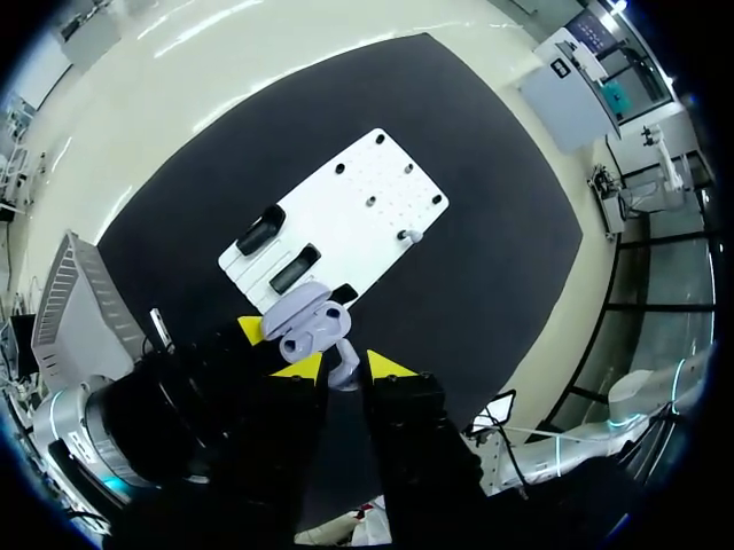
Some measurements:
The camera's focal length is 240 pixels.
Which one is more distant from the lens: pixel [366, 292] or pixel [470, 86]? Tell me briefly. pixel [470, 86]
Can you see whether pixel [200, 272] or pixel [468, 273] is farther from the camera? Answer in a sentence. Pixel [468, 273] is deeper.
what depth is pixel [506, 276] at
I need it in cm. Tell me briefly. About 35.6 cm from the camera.
